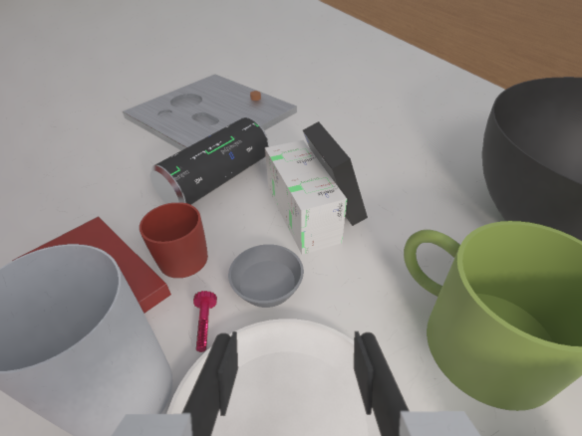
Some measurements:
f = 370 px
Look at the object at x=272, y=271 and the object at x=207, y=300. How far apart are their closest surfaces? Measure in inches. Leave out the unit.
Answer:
0.6
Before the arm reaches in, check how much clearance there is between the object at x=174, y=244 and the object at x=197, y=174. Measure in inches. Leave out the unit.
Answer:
1.3
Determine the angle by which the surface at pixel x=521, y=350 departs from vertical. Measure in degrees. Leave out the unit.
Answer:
0
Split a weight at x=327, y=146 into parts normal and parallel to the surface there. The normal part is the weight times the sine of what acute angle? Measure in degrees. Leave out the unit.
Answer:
70
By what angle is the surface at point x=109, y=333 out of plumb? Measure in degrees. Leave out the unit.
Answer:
0
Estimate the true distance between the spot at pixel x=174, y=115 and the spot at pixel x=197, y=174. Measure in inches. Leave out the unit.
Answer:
7.8
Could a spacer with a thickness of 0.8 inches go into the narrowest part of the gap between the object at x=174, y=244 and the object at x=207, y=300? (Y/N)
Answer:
Y
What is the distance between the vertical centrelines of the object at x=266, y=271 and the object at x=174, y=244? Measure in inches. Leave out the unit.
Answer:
3.4
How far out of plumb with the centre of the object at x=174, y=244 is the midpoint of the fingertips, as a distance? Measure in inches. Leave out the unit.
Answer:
7.3
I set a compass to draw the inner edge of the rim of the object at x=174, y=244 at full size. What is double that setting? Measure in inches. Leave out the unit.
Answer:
1.9
